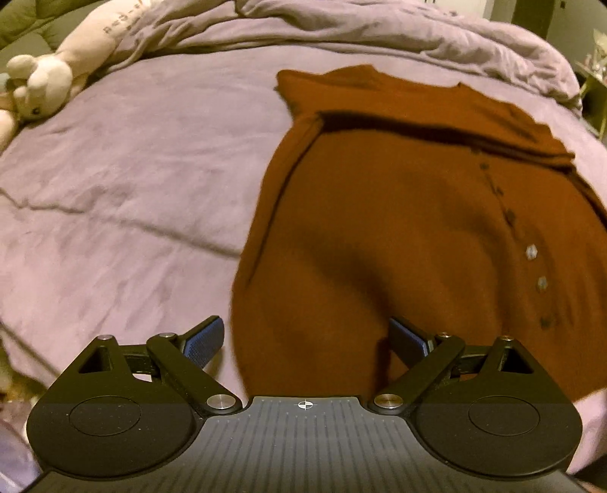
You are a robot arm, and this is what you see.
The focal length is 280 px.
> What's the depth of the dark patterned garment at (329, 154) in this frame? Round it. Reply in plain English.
I can't spot any dark patterned garment.
> Check whether the distance from the camera to the spot at pixel (404, 181) exceeds 40 centimeters. (yes/no)
no
> If I'm looking through this camera, how far away is the purple bedsheet at (125, 212)? Round it. Reply in plain English.
The depth is 21 centimeters.
